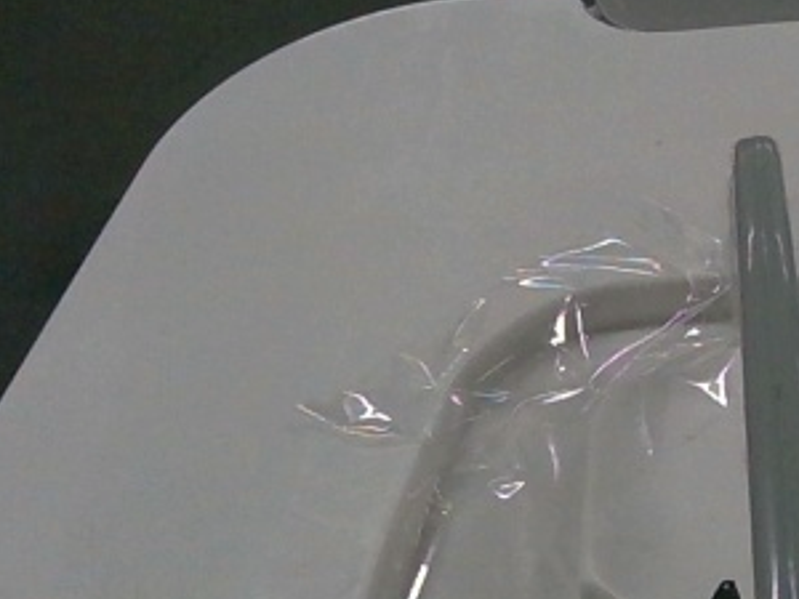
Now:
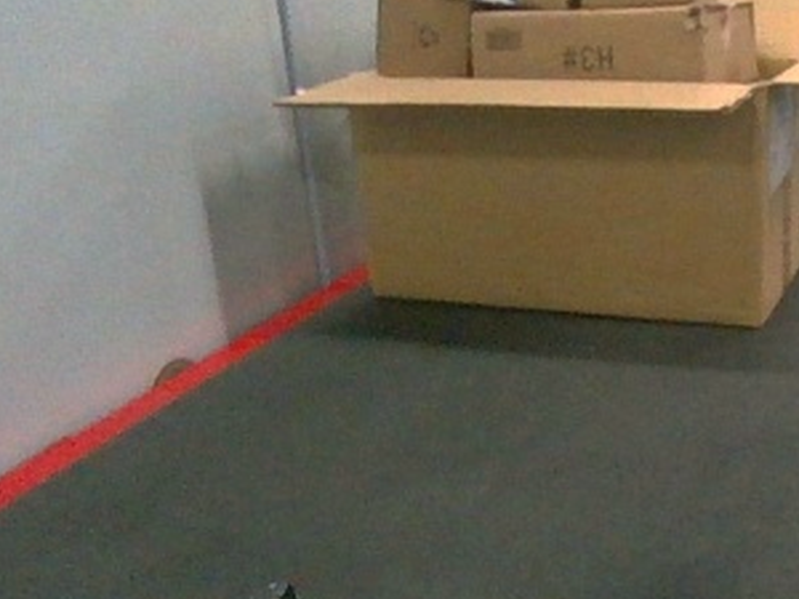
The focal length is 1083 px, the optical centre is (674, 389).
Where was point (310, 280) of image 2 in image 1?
out of view
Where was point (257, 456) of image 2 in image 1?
out of view
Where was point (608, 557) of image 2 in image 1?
[11, 211]
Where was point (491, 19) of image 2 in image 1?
out of view
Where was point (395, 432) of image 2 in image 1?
out of view
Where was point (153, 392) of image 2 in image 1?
out of view
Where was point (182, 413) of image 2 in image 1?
out of view
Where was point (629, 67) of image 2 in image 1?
out of view
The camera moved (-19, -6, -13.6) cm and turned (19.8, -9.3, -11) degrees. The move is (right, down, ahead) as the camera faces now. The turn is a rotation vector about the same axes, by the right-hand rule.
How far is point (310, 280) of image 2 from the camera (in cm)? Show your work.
In image 1: out of view, so can't triangulate
Depth ≈ 127.2 cm
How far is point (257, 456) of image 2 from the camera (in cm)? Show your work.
In image 1: out of view, so can't triangulate
Depth ≈ 88.2 cm
